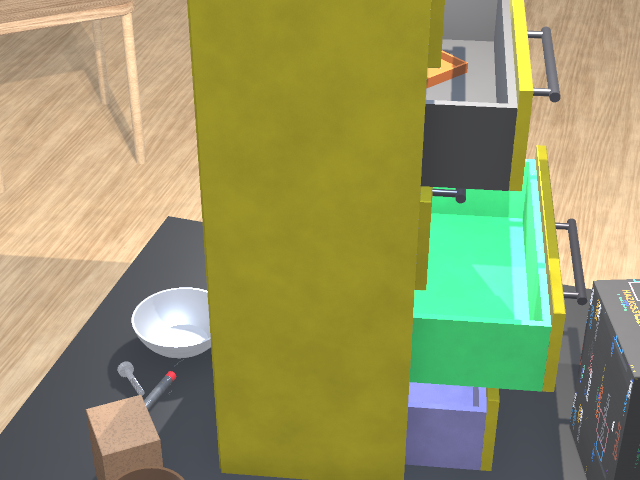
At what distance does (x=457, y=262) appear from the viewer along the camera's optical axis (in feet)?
4.53

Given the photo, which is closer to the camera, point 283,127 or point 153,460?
point 283,127

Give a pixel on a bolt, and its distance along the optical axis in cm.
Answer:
[127, 372], 140.3 cm

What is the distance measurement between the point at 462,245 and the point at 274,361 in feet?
1.12

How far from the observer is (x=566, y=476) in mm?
1276

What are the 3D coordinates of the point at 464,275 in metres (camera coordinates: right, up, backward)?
(0.172, -0.042, -1.359)

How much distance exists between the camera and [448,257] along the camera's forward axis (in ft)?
4.56

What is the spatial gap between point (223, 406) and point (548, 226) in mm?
407

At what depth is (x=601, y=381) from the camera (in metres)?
1.20

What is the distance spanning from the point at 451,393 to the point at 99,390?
1.406ft

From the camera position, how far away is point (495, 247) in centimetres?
140.8

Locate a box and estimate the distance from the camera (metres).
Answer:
[122, 437], 1.186 metres

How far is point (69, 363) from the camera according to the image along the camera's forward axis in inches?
56.60

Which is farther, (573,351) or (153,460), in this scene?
(573,351)

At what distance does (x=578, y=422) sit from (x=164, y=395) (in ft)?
1.62

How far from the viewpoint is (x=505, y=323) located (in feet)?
3.77

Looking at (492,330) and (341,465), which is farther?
(341,465)

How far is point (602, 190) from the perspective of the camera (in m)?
2.98

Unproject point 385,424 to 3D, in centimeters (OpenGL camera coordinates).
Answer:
(7.0, -19.6, -121.3)
